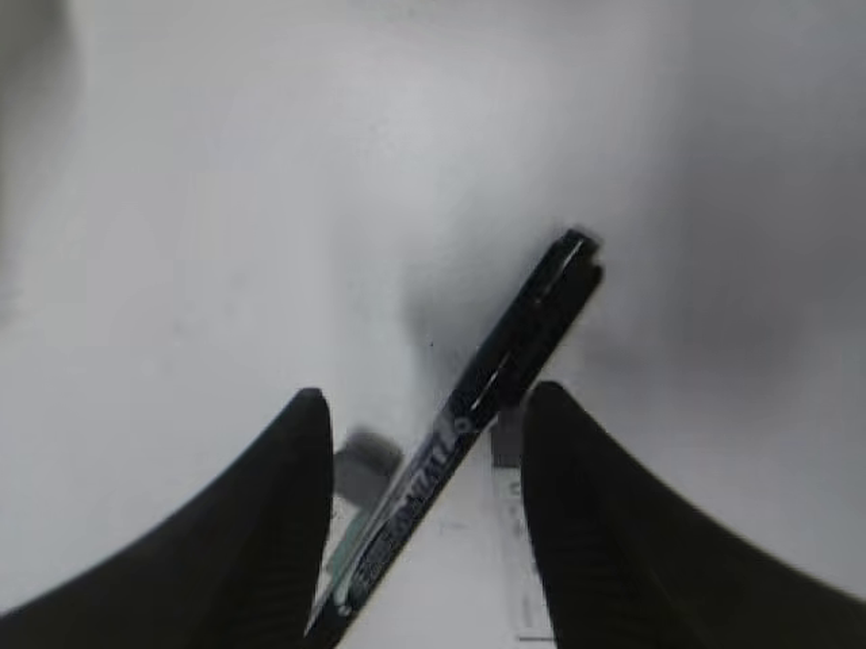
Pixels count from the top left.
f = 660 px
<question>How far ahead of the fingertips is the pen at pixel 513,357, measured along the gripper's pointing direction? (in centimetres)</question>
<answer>3.2 centimetres</answer>
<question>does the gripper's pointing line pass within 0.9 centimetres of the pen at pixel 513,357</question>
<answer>no</answer>
